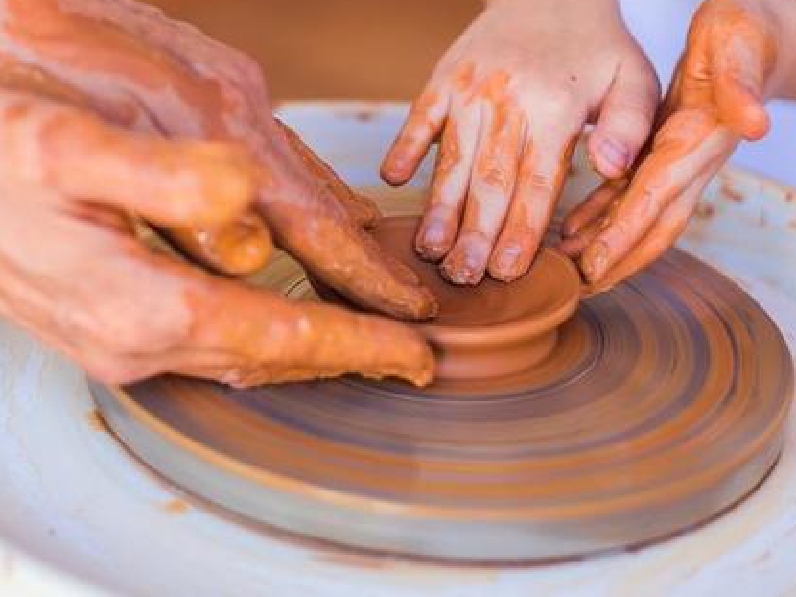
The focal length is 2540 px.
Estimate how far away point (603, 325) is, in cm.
89.0
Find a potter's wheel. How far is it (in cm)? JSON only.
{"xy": [190, 540], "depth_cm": 79.3}
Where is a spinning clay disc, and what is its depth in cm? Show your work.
Position in the image: (495, 440)
Edges: (133, 452), (789, 400)
Apparent span = √((789 − 133)² + (452 − 400)²) = 658 px
Real span ≈ 21.0 cm
Distance from the camera = focal length × real span ÷ apparent span = 2540 × 21.0 ÷ 658 = 81.1 cm
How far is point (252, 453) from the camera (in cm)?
79.5
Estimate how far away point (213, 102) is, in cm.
82.3
